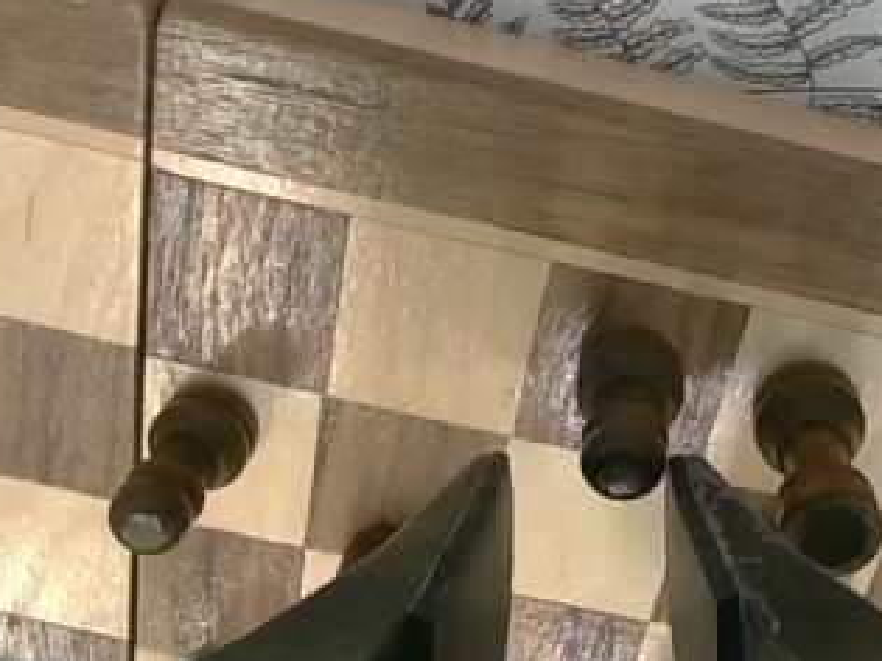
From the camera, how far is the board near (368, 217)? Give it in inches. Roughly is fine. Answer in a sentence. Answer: Looking through the camera, the board near (368, 217) is about 6 in away.
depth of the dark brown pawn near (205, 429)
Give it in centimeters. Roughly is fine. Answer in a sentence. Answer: The camera is separated from the dark brown pawn near (205, 429) by 16 cm.
